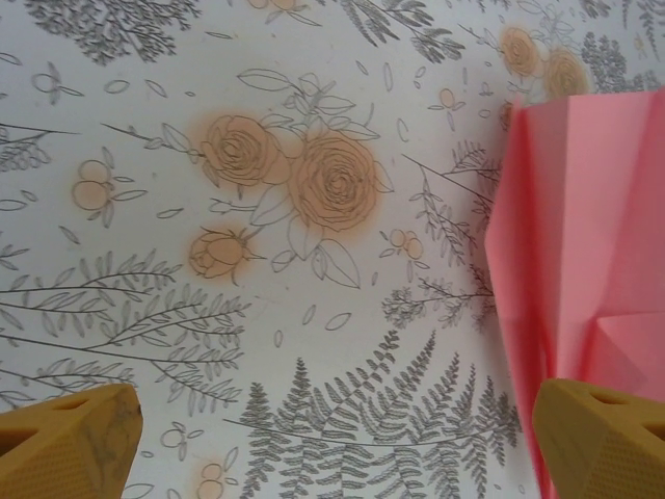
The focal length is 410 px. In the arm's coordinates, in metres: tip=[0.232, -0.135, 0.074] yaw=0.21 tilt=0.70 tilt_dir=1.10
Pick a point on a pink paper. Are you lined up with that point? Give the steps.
Pink paper: pixel (592, 229)
Spot straight below the gripper: (252, 357)
Error right in the image: about 0.142 m
Error up in the image: about 0.049 m
Image right, in the arm's axes = (cos(yaw), sin(yaw)) = (cos(0.21), sin(0.21)) = (0.978, 0.208)
Image up, in the arm's axes = (-sin(yaw), cos(yaw)) = (-0.208, 0.978)
Move = error right * image right + error up * image up = 0.142 * (0.978, 0.208) + 0.049 * (-0.208, 0.978) = (0.129, 0.077) m
Goal = tip + move = (0.232, -0.135) + (0.129, 0.077) = (0.361, -0.058) m
Distance to move = sqrt(0.129^2 + 0.077^2) = 0.150 m
Lined up (within 0.02 m)? 0.150 >= 0.02, so no
